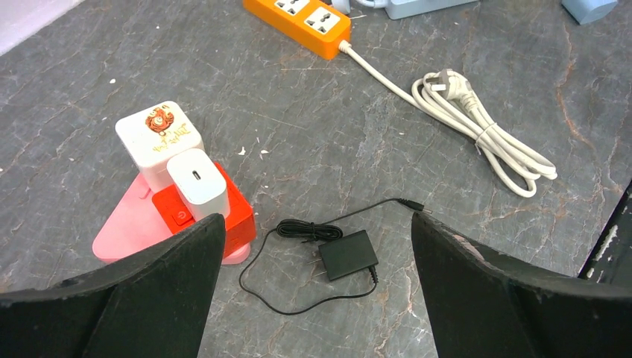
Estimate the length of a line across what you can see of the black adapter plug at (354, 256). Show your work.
Physical size ≈ 4.8 cm
Endpoints: (325, 267), (373, 250)
Size in pixels = √((373 - 325)² + (267 - 250)²) = 51 px
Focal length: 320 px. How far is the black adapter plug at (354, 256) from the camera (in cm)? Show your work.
Distance from the camera = focal length · physical size / size in pixels = 320 · 4.8 / 51 = 30.1 cm
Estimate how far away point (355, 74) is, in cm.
40.3
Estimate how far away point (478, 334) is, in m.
0.09
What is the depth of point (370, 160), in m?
0.36
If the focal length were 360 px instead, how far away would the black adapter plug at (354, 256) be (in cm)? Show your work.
Distance from the camera = focal length · physical size / size in pixels = 360 · 4.8 / 51 = 33.9 cm
